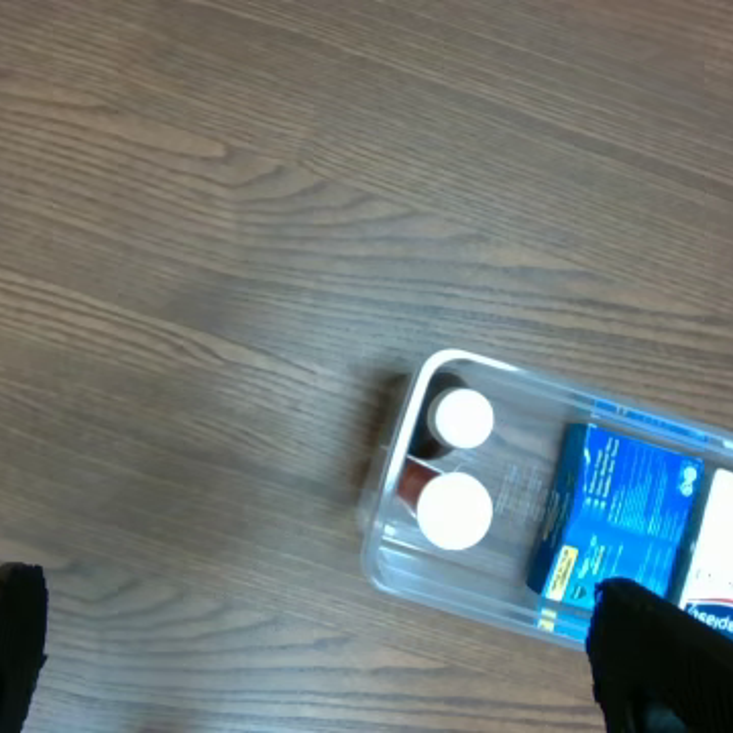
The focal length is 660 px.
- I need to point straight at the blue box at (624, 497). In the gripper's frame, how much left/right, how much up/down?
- 7.6 in to the right / 7.2 in down
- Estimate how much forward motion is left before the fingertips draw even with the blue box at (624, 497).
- around 10.5 in
